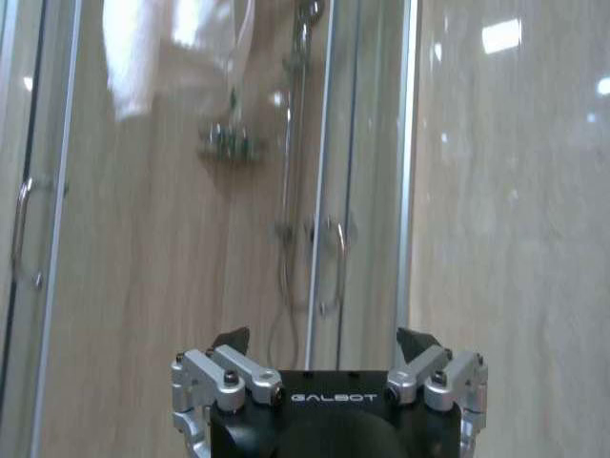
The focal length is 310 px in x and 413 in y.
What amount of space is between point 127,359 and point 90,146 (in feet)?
1.892

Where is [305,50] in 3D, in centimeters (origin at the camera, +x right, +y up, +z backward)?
(-1.5, 56.8, -129.2)

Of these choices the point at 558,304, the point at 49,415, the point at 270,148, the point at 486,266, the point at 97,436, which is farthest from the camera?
the point at 270,148

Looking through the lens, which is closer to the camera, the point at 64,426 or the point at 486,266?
the point at 486,266

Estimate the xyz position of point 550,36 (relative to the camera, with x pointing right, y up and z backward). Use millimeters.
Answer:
(633, 384, -816)

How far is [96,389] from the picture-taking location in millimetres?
1054

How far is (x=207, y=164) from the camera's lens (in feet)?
4.563

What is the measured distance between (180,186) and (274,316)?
0.562 meters

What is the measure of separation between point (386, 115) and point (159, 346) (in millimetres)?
1090

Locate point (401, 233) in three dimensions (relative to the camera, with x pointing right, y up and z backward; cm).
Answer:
(28.6, -0.2, -95.8)

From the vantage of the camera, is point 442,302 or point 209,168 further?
point 209,168

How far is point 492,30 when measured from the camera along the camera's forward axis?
0.893m

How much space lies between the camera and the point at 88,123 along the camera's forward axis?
101.7cm

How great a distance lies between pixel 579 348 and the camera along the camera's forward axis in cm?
72.3

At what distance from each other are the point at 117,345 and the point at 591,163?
1.474 metres

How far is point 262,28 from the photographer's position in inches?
57.71

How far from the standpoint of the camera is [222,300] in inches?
57.25

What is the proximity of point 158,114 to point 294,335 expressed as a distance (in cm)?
84.1

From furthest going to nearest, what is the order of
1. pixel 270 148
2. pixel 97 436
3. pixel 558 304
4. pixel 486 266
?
pixel 270 148 > pixel 97 436 > pixel 486 266 > pixel 558 304

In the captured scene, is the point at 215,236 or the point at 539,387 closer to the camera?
the point at 539,387

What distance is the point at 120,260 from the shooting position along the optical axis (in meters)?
1.113

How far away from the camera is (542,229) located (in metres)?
0.785

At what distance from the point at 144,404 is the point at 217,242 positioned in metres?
0.564
